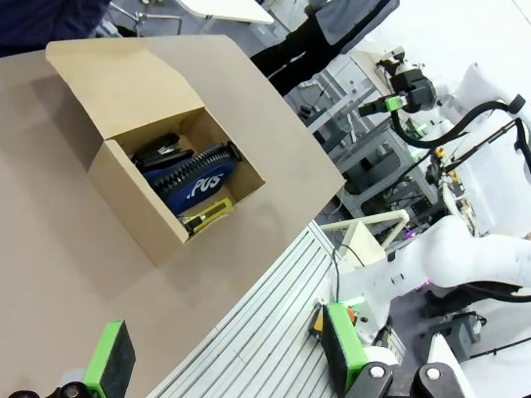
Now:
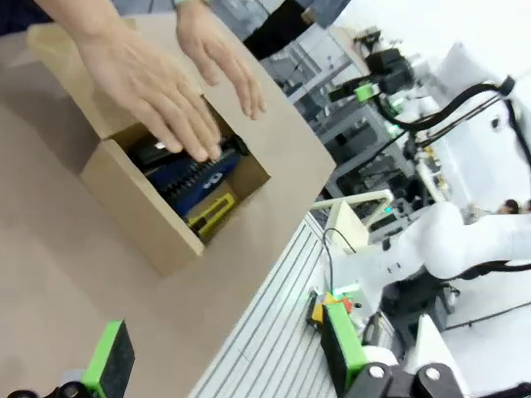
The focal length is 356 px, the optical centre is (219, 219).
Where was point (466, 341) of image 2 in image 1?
[489, 369]
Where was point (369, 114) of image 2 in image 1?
[392, 139]
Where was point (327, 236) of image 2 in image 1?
[337, 252]
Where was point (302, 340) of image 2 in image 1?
[304, 348]
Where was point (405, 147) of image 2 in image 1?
[428, 171]
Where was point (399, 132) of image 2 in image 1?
[421, 156]
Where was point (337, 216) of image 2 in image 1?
[353, 235]
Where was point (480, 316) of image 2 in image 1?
[506, 343]
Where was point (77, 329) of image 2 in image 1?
[70, 301]
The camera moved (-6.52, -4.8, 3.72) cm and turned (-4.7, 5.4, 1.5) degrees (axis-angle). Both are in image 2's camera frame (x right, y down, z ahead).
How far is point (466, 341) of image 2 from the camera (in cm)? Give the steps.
In image 1: (489, 369)
Lens distortion: too large to triangulate
Estimated depth ≈ 220.9 cm
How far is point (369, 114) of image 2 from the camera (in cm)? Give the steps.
In image 1: (392, 139)
Lens distortion: too large to triangulate
Estimated depth ≈ 214.5 cm
